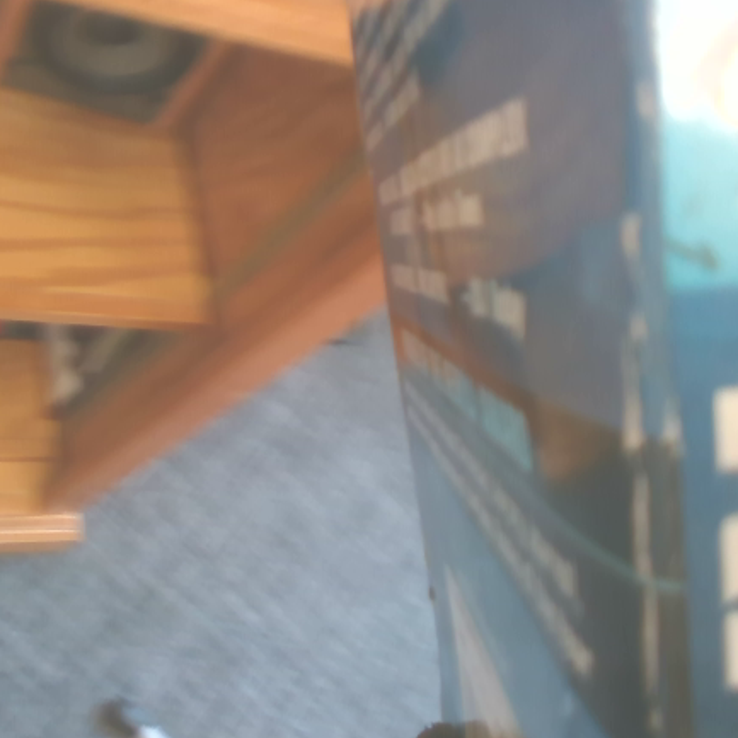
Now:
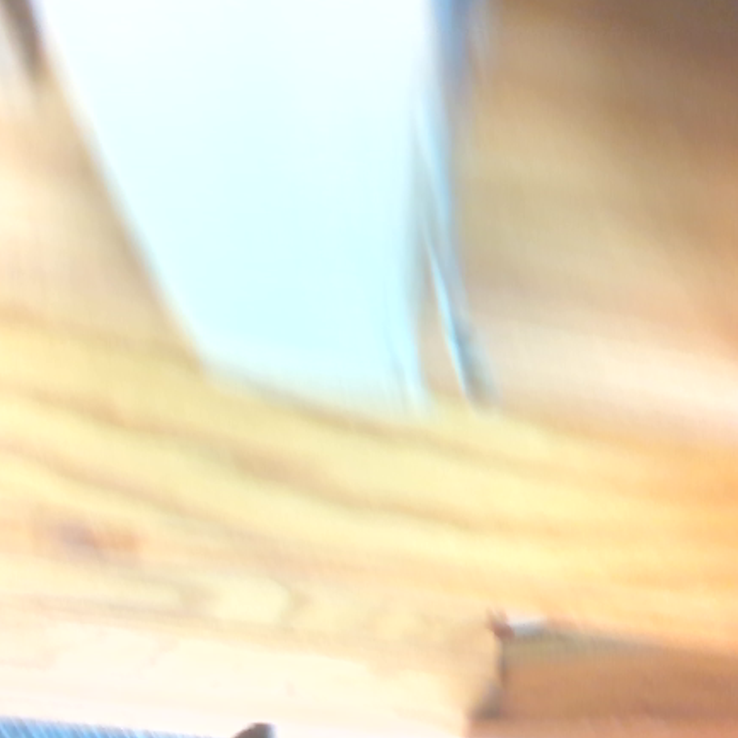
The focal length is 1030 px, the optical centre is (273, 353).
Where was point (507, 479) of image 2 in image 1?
out of view
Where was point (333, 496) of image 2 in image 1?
out of view
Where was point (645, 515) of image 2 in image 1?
[69, 230]
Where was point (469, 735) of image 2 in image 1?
[37, 507]
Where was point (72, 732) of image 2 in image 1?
out of view
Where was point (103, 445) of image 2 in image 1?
out of view
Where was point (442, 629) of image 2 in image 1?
[1, 423]
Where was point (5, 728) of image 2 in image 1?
out of view
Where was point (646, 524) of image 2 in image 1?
[71, 236]
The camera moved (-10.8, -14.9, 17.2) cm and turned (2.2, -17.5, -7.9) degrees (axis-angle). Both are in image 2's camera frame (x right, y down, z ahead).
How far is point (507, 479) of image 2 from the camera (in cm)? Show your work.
Same point in image 1: out of view, so can't triangulate
Depth ≈ 54.3 cm
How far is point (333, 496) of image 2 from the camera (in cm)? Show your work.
Same point in image 1: out of view, so can't triangulate
Depth ≈ 51.7 cm
